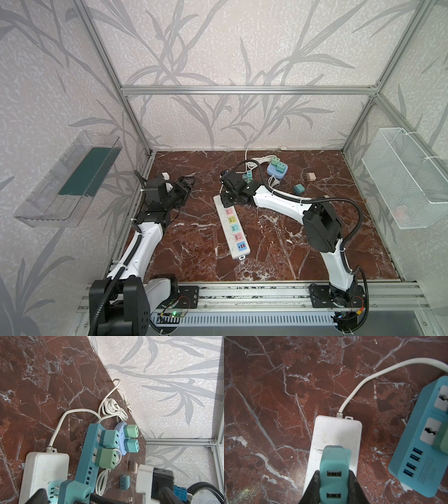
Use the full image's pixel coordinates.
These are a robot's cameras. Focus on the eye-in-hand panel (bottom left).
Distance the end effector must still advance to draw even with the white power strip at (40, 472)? 11.8 cm
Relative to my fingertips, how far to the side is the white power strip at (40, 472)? 10.1 cm left
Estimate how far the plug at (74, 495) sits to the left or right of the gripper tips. 4.3 cm left
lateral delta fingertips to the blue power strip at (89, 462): 3.1 cm left
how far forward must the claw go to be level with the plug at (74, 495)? 9.2 cm
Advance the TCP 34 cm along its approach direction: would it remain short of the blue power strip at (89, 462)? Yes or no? no
